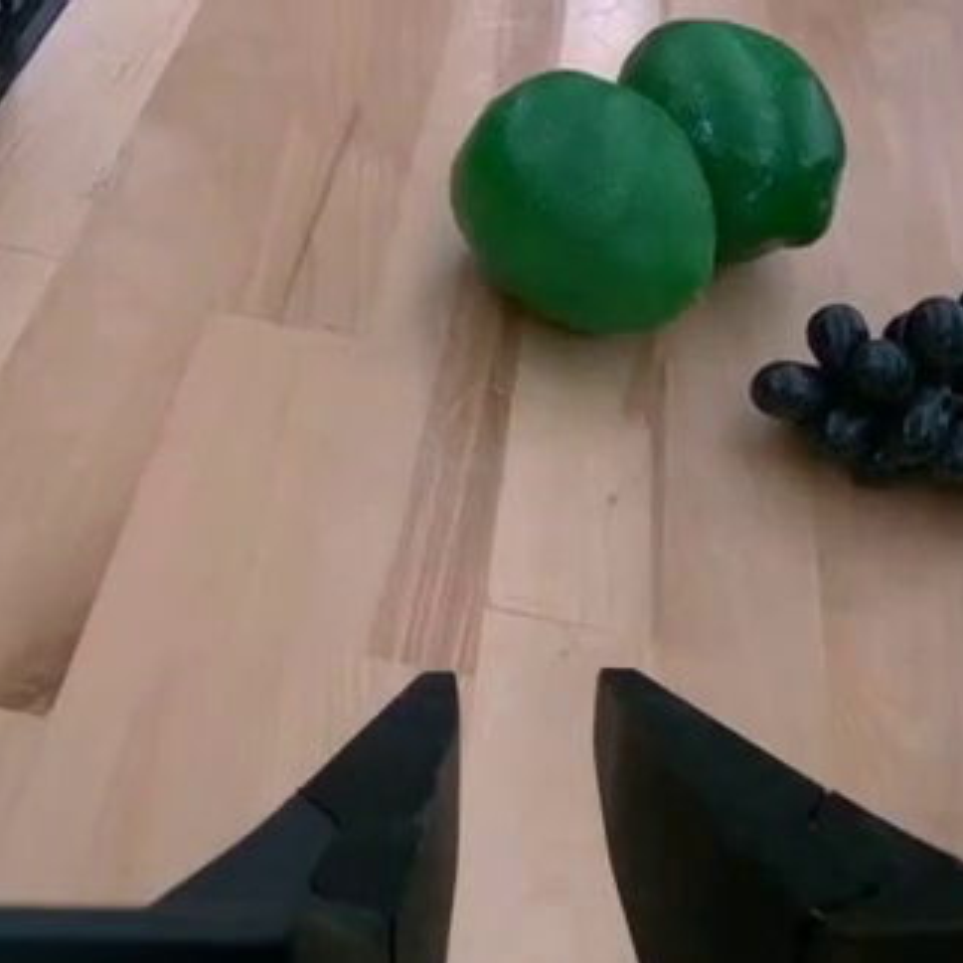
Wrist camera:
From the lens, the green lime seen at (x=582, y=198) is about 261 millimetres away.
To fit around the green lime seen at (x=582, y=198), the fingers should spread 79 millimetres.
